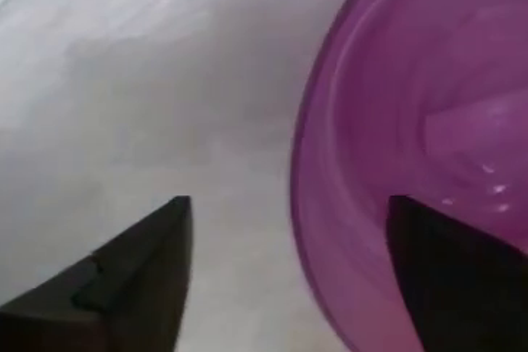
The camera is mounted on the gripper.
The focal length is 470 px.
tool tip to the purple bowl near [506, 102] = 9.5 centimeters
